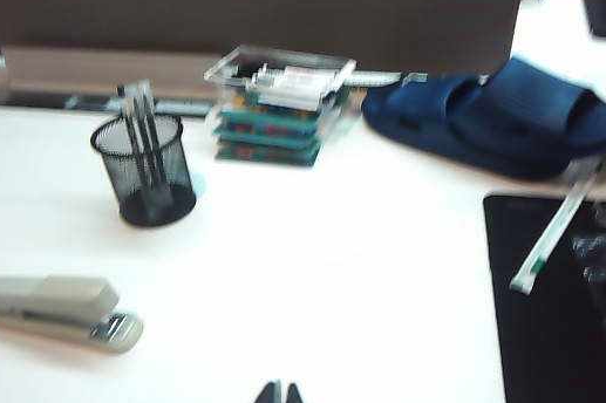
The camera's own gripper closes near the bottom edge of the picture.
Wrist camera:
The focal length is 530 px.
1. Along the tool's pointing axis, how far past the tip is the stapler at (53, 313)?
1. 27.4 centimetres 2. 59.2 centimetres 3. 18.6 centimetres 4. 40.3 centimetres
1.
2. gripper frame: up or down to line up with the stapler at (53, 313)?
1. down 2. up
1.
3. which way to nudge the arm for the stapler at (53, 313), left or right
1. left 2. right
1.
